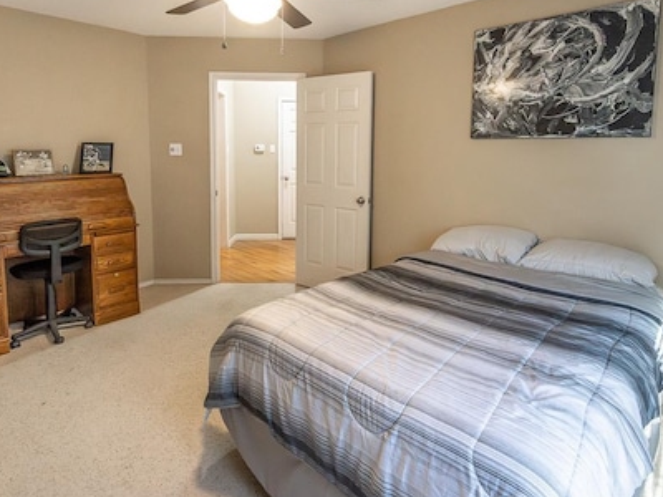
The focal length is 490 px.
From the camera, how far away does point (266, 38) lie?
4.58m

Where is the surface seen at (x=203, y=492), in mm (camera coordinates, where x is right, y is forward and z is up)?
(-527, 1991, -994)

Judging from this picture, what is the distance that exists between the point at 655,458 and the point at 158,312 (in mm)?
3404

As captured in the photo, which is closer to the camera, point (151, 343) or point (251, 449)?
point (251, 449)

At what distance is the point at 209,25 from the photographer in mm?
4133

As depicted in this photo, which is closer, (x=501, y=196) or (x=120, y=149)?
(x=501, y=196)

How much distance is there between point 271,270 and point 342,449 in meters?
4.15

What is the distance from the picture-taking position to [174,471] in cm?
211

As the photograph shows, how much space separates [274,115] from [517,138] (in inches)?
169

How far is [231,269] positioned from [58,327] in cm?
225

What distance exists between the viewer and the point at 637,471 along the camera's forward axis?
1.46 m

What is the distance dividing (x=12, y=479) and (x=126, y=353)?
129 centimetres

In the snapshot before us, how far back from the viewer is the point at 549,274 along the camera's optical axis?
111 inches

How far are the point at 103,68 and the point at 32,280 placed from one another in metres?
1.94

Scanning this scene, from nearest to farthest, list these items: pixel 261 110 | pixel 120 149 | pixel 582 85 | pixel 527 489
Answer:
pixel 527 489
pixel 582 85
pixel 120 149
pixel 261 110

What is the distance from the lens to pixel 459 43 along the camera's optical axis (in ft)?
12.1

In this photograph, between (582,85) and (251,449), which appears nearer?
(251,449)

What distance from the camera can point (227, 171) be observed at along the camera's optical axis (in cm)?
675

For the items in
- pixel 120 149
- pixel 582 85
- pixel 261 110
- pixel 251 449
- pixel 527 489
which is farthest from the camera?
pixel 261 110

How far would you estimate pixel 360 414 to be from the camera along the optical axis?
1521mm

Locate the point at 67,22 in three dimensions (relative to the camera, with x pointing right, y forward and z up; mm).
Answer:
(-2155, 3853, 1841)

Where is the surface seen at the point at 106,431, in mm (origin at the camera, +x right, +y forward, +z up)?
(-1111, 2375, -903)

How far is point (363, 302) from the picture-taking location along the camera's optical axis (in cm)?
228
